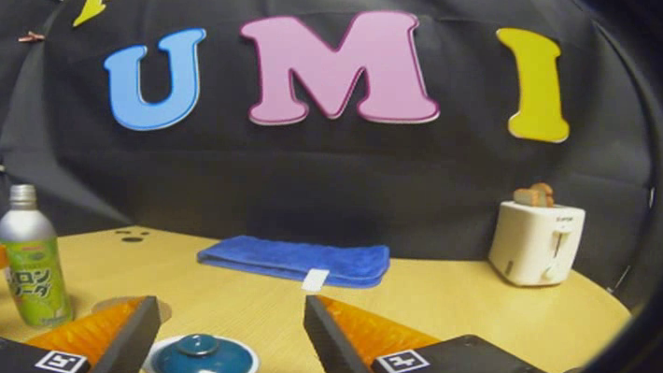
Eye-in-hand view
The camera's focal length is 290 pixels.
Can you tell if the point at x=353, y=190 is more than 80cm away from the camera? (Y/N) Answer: N
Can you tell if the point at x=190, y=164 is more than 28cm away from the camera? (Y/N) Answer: Y
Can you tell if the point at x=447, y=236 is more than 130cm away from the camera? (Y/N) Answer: N
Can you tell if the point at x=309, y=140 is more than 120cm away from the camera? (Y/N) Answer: N
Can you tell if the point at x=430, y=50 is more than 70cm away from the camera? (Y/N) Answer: N
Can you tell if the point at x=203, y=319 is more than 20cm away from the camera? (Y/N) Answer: Y
